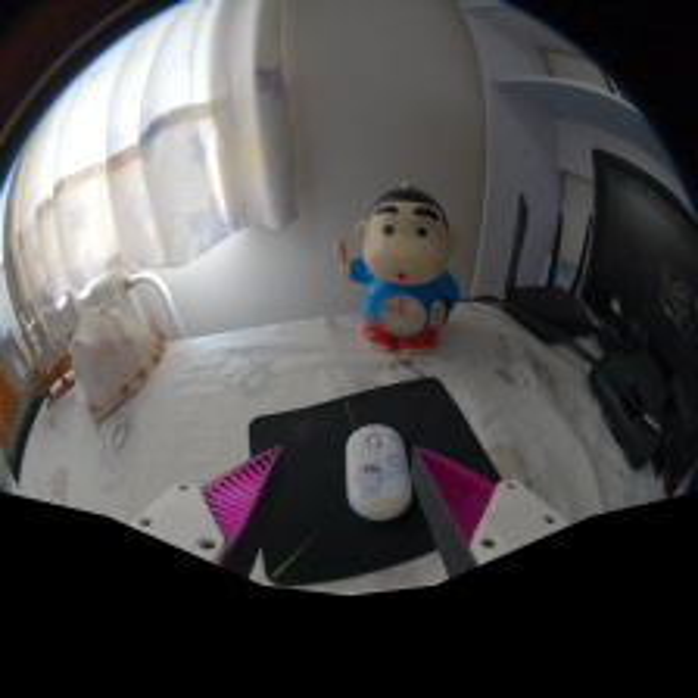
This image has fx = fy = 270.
Who's closer to the camera, pixel column 328, row 269 or pixel column 521, row 197? pixel column 521, row 197
How much is the distance from pixel column 123, row 344 to pixel column 138, row 387 in inches? Digits only. 3.0
Is pixel column 194, row 244 nearer than 13 inches to the camera or not? nope
How long would a straight line from pixel column 194, row 244 to pixel column 328, row 269 be in inches? Digits only. 13.1
Estimate the camera's range to pixel column 123, row 344. [inches] Digits only. 12.4
Is the separation between pixel column 425, row 359 and the camera under 6.1 inches? nope
How far away does pixel column 540, row 313 sit from the point where this was shot in inches? Digits only. 16.3
